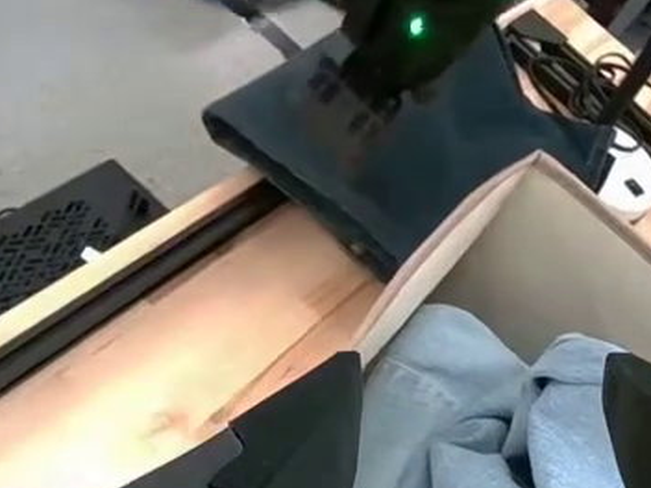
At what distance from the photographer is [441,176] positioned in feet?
1.671

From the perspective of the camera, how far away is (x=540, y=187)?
1.091 feet

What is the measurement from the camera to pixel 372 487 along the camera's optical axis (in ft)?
0.925

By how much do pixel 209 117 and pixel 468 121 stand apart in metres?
0.229

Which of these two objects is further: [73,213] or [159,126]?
[159,126]

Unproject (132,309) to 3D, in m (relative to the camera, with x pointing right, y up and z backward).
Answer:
(-0.133, -0.047, -0.448)

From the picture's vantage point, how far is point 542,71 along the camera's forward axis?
2.246ft

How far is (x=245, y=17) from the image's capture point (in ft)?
6.164

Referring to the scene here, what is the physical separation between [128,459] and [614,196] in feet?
1.618

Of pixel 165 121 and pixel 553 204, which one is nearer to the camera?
pixel 553 204

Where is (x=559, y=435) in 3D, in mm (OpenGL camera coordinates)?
(95, -78, -228)

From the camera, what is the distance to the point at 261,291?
1.566ft

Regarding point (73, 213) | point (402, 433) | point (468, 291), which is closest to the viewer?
point (402, 433)

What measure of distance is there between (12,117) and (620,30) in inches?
69.18

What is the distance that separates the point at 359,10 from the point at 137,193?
0.523 m

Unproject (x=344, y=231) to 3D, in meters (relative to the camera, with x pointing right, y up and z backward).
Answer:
(0.017, 0.009, -0.476)

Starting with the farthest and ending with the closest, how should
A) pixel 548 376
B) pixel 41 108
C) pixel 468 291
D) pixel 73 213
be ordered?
pixel 41 108 → pixel 73 213 → pixel 468 291 → pixel 548 376

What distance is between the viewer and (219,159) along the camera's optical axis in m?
1.576

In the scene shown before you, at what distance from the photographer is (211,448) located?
71 mm

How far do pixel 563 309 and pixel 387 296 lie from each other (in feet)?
0.536

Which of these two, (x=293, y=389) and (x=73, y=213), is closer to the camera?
(x=293, y=389)

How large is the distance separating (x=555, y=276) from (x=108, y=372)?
0.299m

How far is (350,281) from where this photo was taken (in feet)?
1.633
